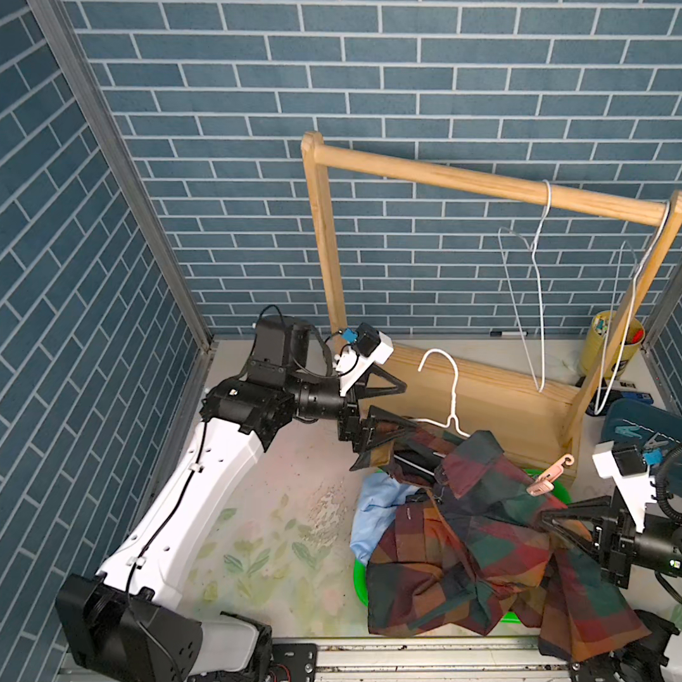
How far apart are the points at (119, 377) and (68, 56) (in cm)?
54.5
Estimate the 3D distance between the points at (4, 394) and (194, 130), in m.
0.555
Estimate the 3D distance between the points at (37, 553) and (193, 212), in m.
0.689
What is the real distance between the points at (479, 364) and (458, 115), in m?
0.539
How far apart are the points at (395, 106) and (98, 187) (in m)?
0.561
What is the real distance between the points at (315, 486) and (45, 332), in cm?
52.9
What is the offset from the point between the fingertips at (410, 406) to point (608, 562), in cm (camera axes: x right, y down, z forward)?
20.8, 15.5, -16.3
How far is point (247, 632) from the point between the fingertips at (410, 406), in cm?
37.7
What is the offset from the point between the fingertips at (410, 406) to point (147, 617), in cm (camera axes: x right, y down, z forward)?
-21.7, 15.7, -27.3
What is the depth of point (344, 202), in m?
0.978
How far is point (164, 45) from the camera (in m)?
0.767
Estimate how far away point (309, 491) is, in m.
0.958
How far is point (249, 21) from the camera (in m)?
0.739
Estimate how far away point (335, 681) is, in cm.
74.6
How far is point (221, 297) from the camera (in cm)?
116.9
